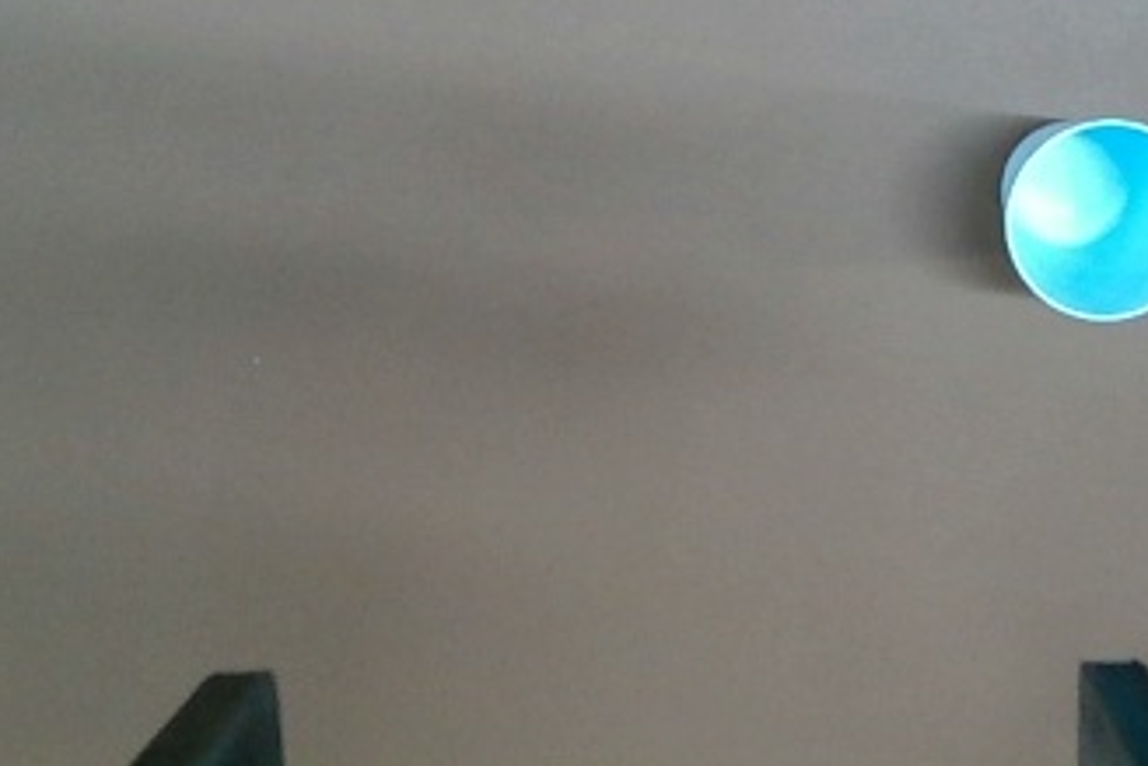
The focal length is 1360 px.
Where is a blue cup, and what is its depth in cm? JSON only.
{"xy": [1104, 201], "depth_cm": 57.3}
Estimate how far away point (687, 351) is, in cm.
60.3
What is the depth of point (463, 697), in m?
0.64
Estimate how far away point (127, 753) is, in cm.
64.8
